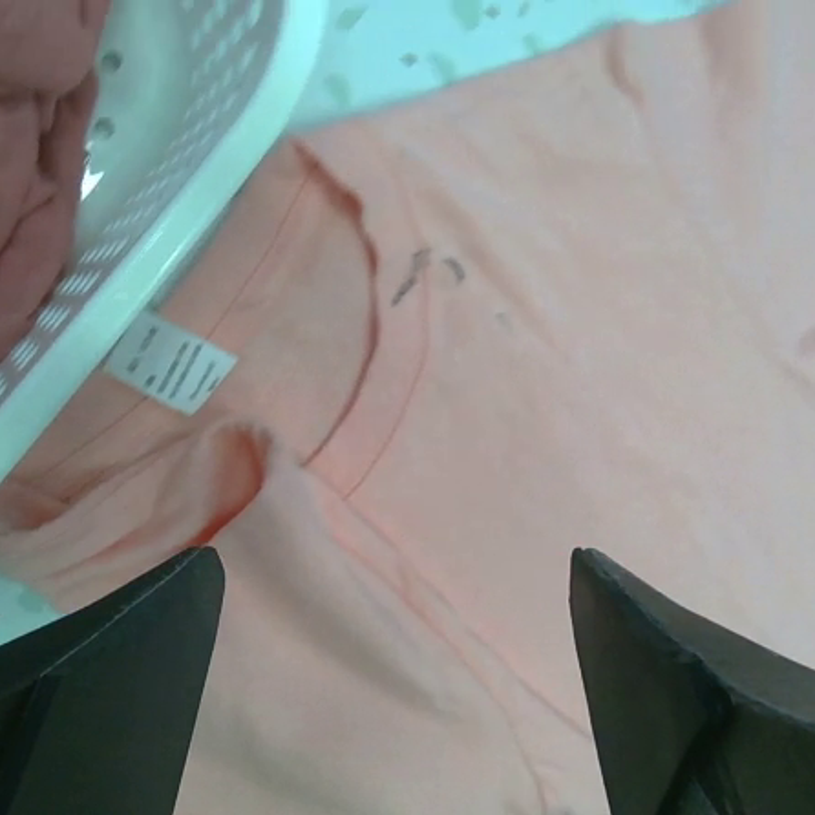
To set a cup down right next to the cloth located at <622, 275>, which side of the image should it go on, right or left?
right
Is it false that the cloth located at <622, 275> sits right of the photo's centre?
no
